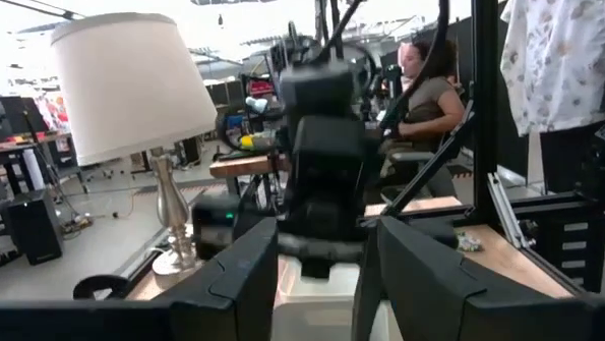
the depth at the point at (603,102)?
[a] 6.1 ft
[b] 9.7 ft
a
Compute the norm of the vector from the point at (97,170) to the point at (603,102).
[a] 21.9 ft
[b] 64.4 ft
[c] 110.3 ft
[d] 37.6 ft
a
depth of the point at (97,170)
[a] 19.1 ft
[b] 8.7 ft
a
Give me the range from the camera to the point at (203,162).
[a] 19.4 ft
[b] 13.9 ft
a
Length of the straight line joining the point at (244,329) and the point at (203,162)?
[a] 20.1 ft
[b] 29.0 ft
a
Looking at this photo, is the point at (603,239) farther from the camera than the point at (238,172)?
[a] Yes
[b] No
b
